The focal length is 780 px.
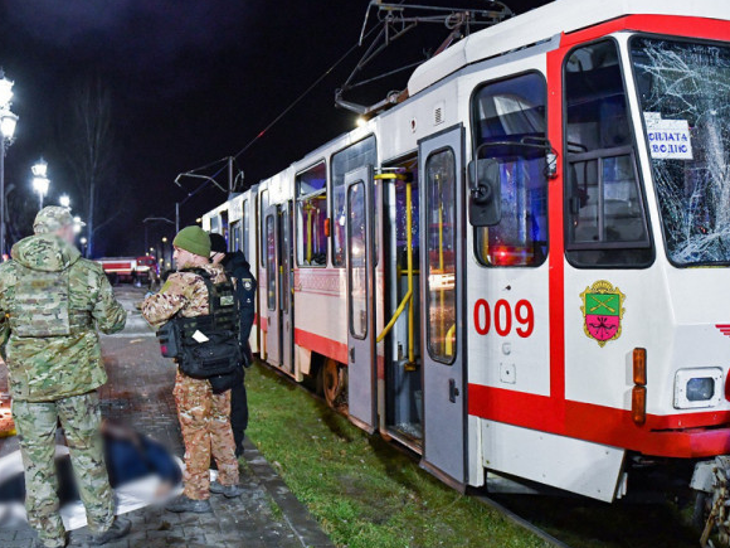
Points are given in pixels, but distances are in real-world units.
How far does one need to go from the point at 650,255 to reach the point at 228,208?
1245cm

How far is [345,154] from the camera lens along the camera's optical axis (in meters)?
8.36

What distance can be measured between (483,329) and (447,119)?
1594mm

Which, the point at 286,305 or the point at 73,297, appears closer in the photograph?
the point at 73,297

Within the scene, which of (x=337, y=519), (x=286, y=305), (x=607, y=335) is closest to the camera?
(x=607, y=335)

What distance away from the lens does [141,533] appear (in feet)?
16.6

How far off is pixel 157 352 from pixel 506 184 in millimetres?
11476

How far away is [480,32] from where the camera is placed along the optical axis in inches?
228

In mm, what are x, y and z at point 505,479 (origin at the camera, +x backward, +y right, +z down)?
(-5542, 1003, 1466)

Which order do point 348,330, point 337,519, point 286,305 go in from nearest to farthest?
1. point 337,519
2. point 348,330
3. point 286,305

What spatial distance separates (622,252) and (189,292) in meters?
2.87

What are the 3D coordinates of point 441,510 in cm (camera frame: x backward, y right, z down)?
(-585, 57, 178)

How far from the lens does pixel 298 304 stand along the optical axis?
10.4m

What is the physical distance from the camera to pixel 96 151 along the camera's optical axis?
43417mm

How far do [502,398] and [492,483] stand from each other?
0.70 meters

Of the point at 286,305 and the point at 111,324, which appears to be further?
the point at 286,305

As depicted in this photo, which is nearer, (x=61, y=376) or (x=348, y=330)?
(x=61, y=376)

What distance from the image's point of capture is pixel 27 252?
15.2ft

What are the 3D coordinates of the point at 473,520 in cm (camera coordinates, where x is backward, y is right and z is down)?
(-557, 78, 177)

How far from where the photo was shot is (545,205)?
16.4ft

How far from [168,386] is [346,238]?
4508 mm

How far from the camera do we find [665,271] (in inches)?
172

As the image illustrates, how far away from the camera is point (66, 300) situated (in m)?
4.71
